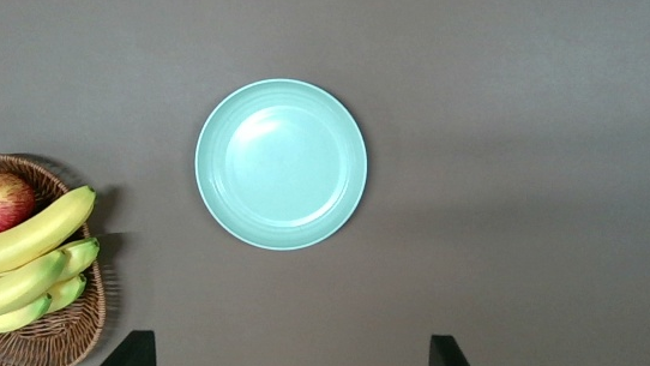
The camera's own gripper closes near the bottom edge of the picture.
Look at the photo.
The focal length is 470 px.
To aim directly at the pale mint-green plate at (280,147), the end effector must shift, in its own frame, up.
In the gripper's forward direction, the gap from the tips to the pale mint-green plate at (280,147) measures 398 mm.
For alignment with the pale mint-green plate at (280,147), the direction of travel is left.
